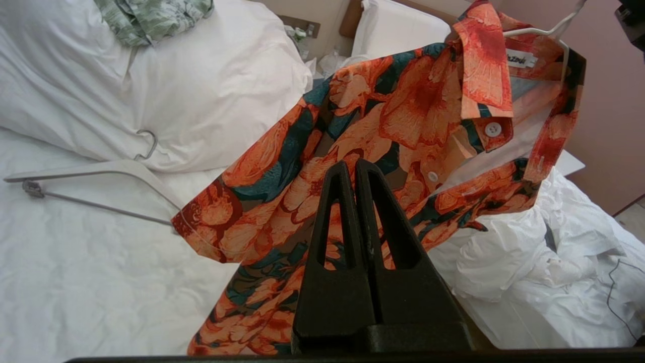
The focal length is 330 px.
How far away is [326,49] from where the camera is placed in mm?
2102

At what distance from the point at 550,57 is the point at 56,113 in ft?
3.365

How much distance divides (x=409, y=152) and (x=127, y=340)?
635 millimetres

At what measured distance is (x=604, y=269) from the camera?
1.327m

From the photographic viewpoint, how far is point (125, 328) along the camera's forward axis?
62.3 cm

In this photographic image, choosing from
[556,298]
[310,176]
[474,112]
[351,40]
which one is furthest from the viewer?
[351,40]

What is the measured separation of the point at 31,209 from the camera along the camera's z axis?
0.732 metres

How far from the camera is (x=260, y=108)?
1.075 m

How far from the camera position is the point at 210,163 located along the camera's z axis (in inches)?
39.18

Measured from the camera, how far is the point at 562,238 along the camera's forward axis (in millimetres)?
1307

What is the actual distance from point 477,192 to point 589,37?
2.563 metres

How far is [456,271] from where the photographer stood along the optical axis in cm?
125.5

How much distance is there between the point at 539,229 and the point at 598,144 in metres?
1.584

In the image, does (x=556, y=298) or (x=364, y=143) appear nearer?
(x=364, y=143)

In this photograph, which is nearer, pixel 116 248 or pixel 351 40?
pixel 116 248

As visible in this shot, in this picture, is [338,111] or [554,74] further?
[554,74]

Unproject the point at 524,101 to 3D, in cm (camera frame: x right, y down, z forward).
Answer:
(21.4, -8.7, 34.6)

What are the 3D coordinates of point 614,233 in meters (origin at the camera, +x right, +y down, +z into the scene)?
(1.322, 0.223, 1.474)

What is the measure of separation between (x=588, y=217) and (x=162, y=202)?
68.11 inches

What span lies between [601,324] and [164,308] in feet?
4.448

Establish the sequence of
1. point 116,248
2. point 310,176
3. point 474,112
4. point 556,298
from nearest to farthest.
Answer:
point 474,112 → point 310,176 → point 116,248 → point 556,298

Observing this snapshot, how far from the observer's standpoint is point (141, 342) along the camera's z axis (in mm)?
613

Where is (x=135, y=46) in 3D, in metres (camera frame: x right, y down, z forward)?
(-0.465, -0.343, 0.811)
